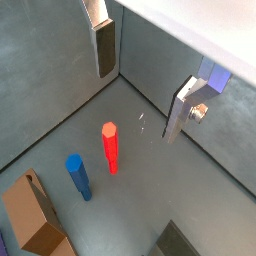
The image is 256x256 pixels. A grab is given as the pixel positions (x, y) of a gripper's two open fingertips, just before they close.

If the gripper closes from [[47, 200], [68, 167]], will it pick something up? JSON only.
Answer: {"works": false, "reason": "finger_hits_object"}

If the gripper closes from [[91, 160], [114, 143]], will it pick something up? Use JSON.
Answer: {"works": false, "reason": "misses"}

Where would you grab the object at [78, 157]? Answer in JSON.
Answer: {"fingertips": [[65, 186], [91, 165]]}

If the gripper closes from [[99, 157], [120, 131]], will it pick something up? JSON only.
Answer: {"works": true}

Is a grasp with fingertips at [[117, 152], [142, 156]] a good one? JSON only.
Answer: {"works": false, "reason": "finger_hits_object"}

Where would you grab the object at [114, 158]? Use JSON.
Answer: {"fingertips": [[97, 147], [124, 142]]}

